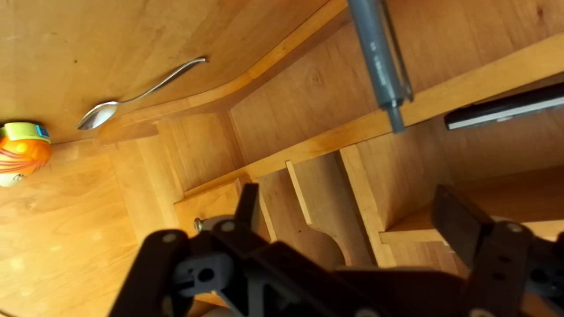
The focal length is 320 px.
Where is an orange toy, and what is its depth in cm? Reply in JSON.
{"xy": [23, 154], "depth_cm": 39.8}
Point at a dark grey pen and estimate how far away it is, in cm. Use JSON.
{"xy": [378, 57], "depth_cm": 12.3}
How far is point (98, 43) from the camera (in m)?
0.30
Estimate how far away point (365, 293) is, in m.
0.08
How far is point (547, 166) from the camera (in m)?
0.29
